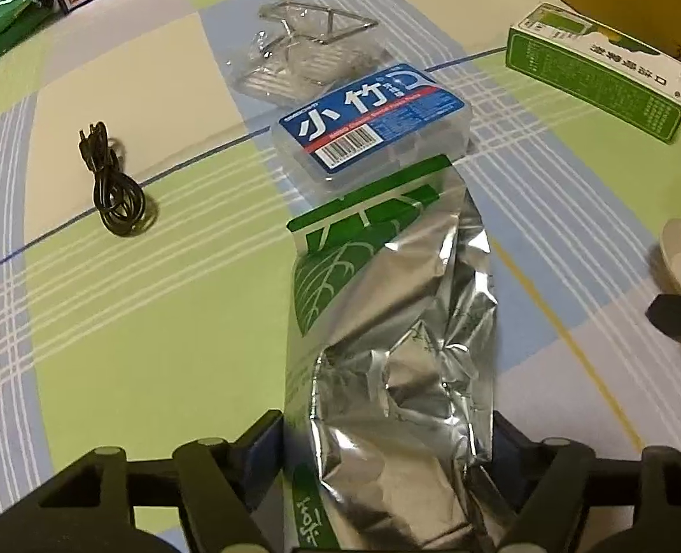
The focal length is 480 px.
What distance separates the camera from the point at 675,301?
153 millimetres

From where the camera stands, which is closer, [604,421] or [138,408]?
[604,421]

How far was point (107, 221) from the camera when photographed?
0.217 m

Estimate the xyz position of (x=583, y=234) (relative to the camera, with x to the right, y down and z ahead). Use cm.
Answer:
(10.9, -2.0, 19.4)

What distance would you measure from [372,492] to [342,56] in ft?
0.710

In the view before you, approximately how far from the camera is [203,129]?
0.825ft

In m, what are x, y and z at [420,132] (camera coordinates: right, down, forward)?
(0.034, -0.063, 0.198)

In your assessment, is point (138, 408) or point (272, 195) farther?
point (272, 195)

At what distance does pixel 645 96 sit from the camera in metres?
0.209

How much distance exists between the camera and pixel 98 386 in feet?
0.598

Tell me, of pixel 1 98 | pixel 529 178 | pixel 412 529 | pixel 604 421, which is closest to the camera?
pixel 412 529

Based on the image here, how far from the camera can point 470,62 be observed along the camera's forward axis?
263mm

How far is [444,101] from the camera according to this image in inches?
8.02

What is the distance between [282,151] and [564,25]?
187 millimetres

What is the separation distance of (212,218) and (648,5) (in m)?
0.297

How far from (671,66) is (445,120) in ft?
0.525

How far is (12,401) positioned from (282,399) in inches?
5.40

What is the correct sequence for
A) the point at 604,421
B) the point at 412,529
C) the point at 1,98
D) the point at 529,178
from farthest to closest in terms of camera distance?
the point at 1,98 → the point at 529,178 → the point at 604,421 → the point at 412,529

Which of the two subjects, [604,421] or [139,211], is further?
[139,211]

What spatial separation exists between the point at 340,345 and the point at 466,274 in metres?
0.044

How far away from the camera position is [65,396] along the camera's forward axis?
0.181 metres

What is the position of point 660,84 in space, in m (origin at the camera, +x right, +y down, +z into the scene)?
(0.174, -0.111, 0.205)

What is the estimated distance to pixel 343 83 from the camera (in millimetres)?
246
